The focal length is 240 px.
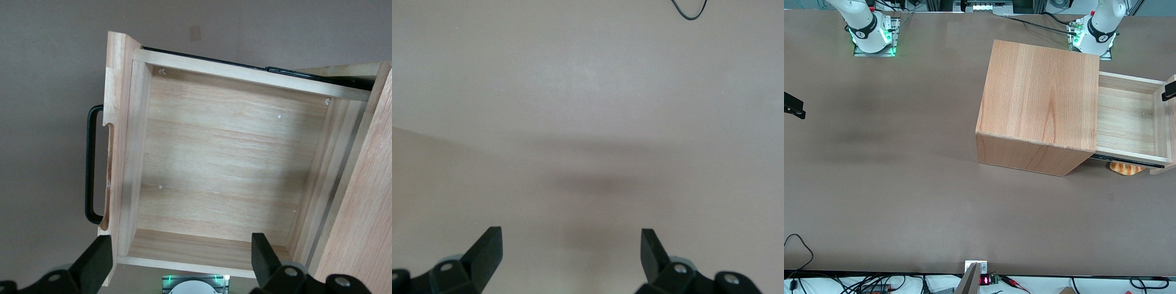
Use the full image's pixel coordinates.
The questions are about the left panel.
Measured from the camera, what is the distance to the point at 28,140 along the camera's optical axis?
22.32 inches

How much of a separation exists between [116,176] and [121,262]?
0.15 m

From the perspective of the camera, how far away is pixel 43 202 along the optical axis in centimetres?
61.3

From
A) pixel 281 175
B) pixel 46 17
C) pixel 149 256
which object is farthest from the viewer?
pixel 46 17

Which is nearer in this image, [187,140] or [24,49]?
[187,140]

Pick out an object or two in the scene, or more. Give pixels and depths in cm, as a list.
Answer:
- drawer (226,158): 37.0 cm

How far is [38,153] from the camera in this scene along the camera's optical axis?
0.58 metres

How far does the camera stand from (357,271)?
0.29 meters

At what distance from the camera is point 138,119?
293 millimetres

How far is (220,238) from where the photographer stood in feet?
1.35

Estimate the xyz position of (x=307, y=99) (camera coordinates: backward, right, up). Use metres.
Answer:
(-0.343, 0.158, 0.074)

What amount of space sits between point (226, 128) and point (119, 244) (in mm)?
223

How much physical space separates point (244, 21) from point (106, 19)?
0.967ft

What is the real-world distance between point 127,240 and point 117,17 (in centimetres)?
44.5

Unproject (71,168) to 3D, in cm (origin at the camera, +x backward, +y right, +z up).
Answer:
(-58.9, -31.5, -4.5)

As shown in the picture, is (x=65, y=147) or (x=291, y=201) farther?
(x=65, y=147)

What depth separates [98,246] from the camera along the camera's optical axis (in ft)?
0.42

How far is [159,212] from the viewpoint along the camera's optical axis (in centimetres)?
39.3
